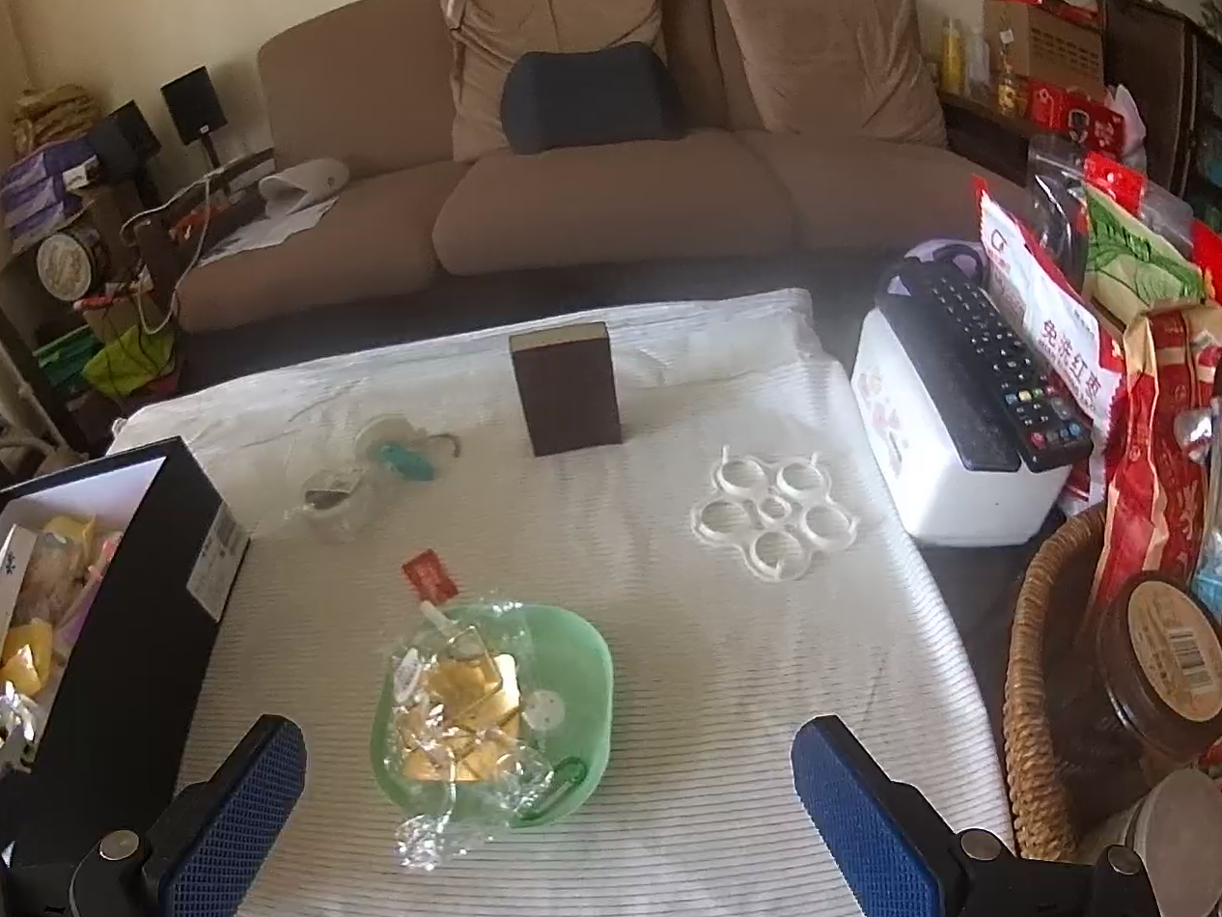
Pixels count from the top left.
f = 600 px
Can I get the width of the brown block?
around 0.071 metres

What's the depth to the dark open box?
around 0.346 metres

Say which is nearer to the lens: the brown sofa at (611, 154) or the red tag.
the red tag

